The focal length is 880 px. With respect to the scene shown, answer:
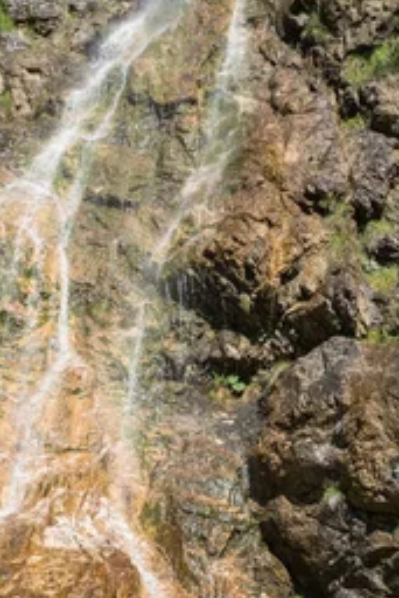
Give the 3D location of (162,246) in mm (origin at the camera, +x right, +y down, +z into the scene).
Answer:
(-485, -671, 11954)

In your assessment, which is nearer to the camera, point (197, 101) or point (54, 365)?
point (54, 365)

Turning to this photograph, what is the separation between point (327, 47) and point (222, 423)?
21.9 ft

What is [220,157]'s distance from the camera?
13.0 m

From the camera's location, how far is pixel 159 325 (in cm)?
1108

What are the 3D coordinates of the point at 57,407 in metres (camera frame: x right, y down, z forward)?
(-1.57, 1.22, 9.75)

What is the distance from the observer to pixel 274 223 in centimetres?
1115

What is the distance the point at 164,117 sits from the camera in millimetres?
14254

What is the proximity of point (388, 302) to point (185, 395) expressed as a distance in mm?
2618

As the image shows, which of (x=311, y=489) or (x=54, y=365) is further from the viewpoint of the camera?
(x=54, y=365)

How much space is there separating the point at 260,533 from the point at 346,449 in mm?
1370

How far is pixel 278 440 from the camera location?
352 inches

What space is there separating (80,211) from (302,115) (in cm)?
343

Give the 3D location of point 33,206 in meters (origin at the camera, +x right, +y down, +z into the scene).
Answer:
(-2.26, -1.22, 12.48)

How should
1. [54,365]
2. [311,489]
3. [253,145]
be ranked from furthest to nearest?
[253,145], [54,365], [311,489]

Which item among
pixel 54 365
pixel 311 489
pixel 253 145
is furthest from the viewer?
pixel 253 145

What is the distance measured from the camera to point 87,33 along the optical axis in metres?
16.9

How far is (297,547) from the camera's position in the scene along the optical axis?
8.35 m

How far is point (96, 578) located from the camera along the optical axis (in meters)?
7.60

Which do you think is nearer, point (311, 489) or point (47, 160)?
point (311, 489)

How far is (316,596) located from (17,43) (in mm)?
11515

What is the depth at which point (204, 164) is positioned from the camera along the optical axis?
1314 cm

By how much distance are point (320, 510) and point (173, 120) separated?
7.67 m
